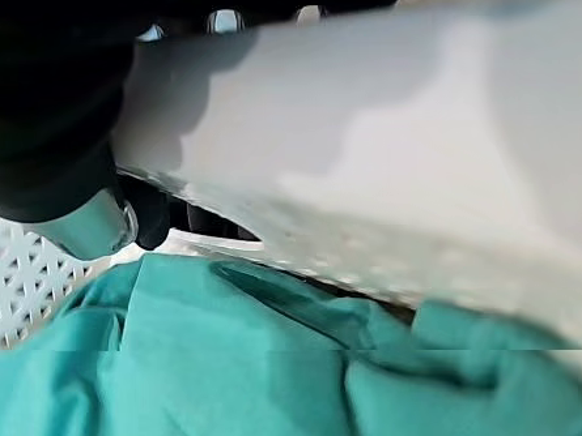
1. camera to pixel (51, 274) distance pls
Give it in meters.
About 0.199 m
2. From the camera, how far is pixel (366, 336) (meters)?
About 0.137 m
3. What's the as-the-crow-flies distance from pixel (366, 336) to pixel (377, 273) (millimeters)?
About 35 mm
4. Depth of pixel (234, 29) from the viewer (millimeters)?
About 71 mm
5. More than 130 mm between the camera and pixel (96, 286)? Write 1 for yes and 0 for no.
1
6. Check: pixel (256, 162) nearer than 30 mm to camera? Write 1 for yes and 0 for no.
0
